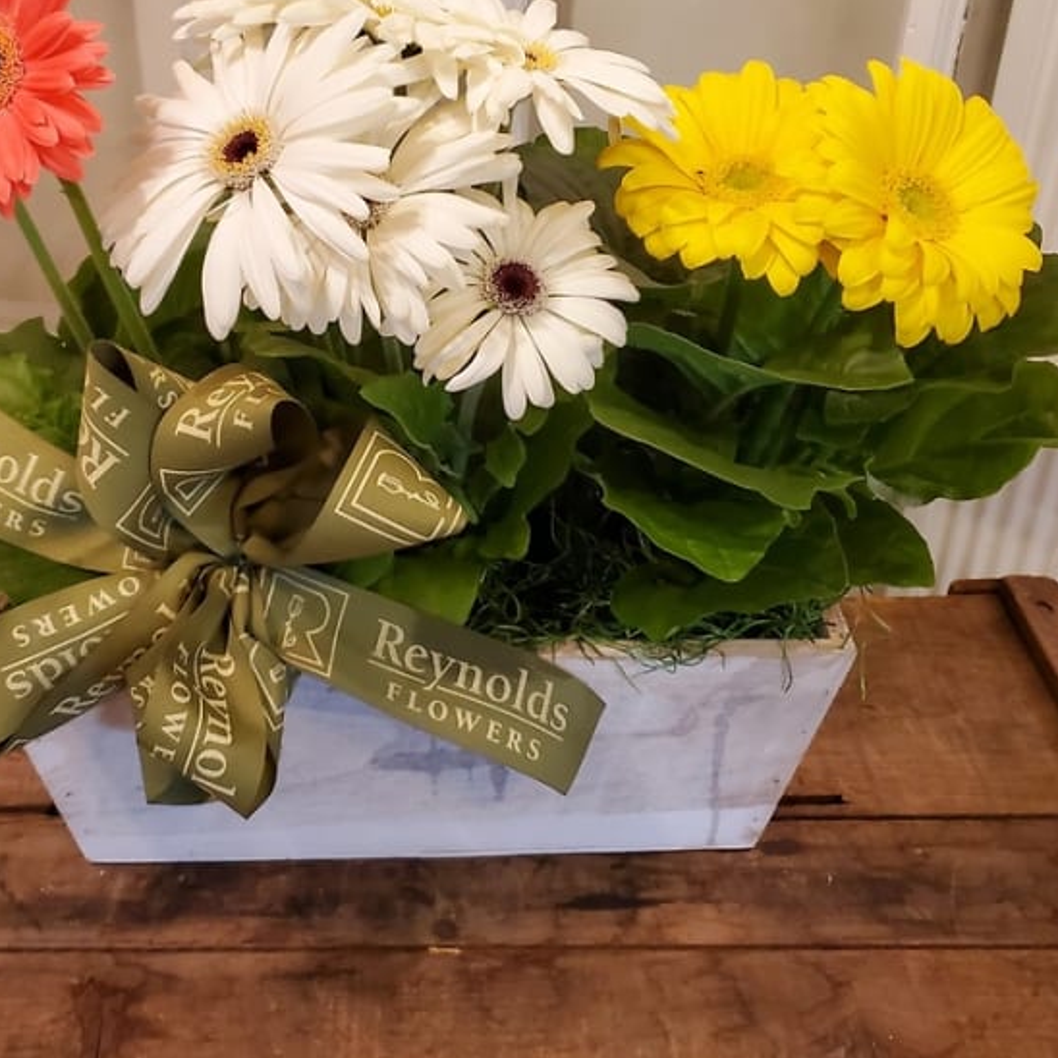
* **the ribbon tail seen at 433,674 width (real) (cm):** 4
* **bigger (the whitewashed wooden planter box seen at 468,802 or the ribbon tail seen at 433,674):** whitewashed wooden planter box
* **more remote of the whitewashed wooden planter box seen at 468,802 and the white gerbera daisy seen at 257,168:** whitewashed wooden planter box
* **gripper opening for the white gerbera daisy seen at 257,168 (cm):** 10
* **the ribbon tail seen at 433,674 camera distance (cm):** 69
